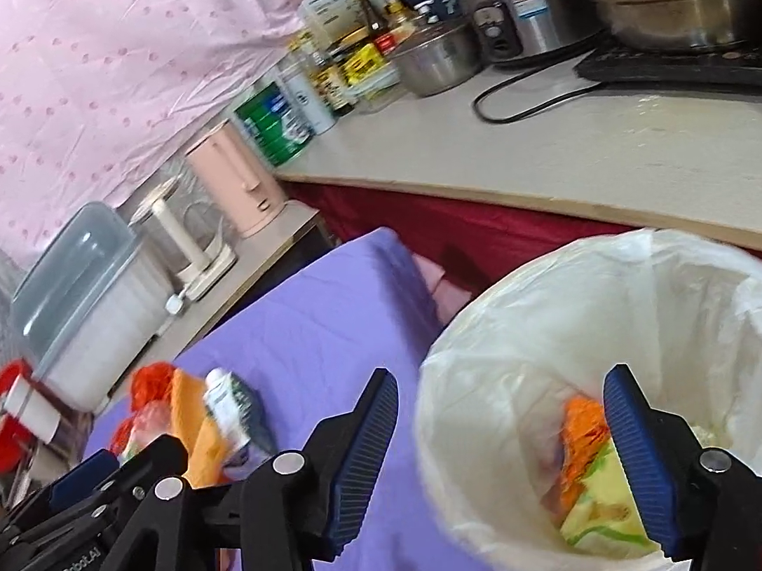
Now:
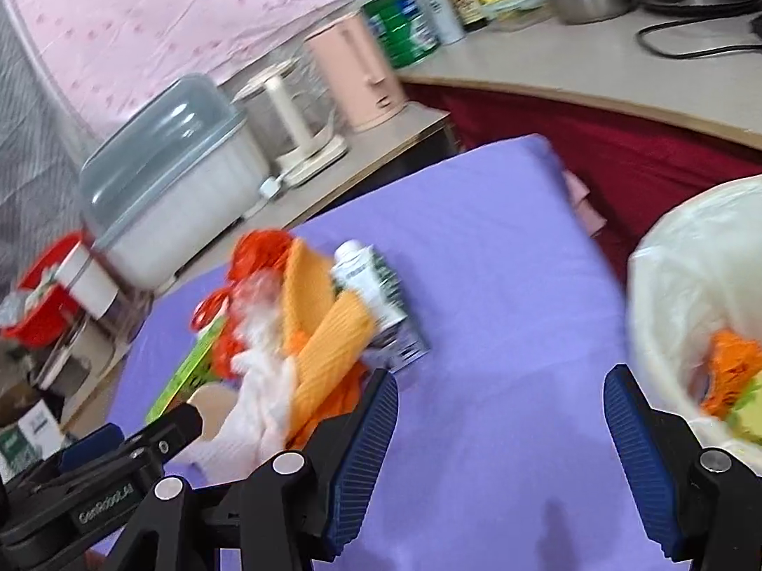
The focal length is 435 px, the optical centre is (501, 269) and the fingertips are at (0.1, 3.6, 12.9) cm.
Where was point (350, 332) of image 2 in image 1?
[206, 458]
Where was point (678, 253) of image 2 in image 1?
[479, 348]
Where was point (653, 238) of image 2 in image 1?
[444, 342]
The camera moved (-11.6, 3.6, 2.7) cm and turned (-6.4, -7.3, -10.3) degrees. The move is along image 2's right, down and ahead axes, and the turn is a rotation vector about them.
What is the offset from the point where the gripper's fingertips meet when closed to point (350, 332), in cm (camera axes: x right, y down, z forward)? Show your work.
Same point in image 1: (206, 458)
Lens distortion: too large to triangulate
Depth ≈ 27.8 cm
Right of the camera ≈ -10.1 cm
Down from the camera ≈ 4.2 cm
Offset = (right, down, depth) − fingertips = (-10.1, 4.2, 27.8) − (0.1, 3.6, 12.9) = (-10.2, 0.6, 14.9) cm
Is that point where the fingertips would close? no
